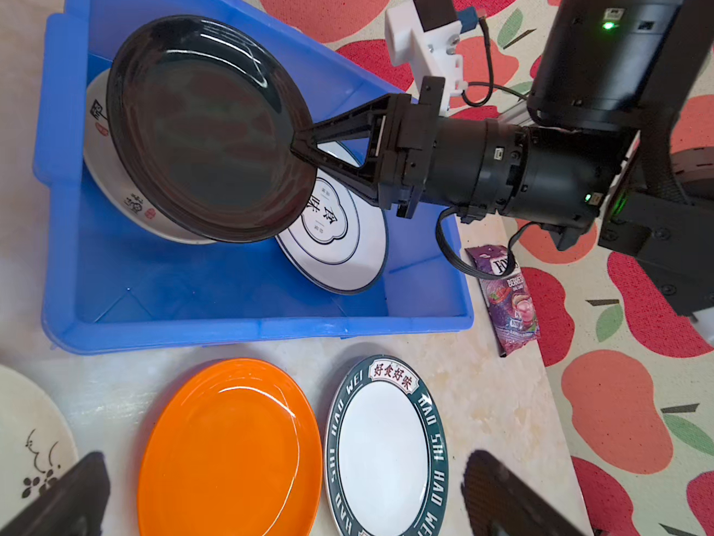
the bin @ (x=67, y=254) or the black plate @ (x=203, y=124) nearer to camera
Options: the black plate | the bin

the bin

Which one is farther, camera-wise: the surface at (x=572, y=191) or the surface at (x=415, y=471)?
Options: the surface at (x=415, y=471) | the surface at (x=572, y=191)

the surface at (x=415, y=471)

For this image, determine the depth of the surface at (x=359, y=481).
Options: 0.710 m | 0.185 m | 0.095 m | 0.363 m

0.363 m

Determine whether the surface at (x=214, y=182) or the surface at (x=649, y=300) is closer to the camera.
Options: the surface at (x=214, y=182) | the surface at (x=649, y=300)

the surface at (x=214, y=182)

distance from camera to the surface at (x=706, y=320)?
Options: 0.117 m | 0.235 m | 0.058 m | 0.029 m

0.235 m

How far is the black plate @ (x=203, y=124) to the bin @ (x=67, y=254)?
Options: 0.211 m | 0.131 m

0.131 m

